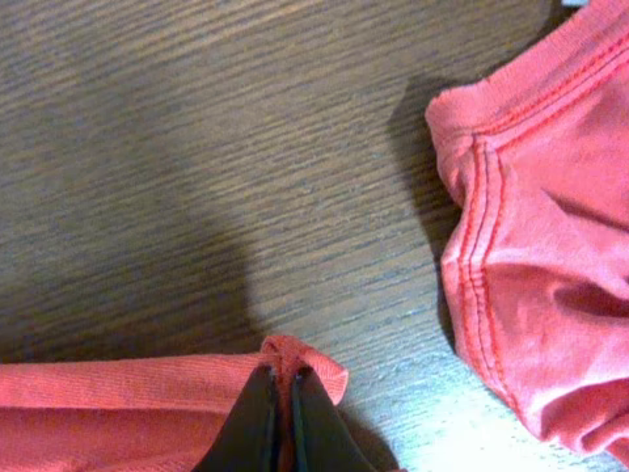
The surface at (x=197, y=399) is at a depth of 13 cm.
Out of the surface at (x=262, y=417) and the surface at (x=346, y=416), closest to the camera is the surface at (x=262, y=417).
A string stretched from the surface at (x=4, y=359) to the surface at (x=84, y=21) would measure 11 cm.
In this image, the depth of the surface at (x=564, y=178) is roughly 14 cm.
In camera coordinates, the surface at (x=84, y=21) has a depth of 13 cm.
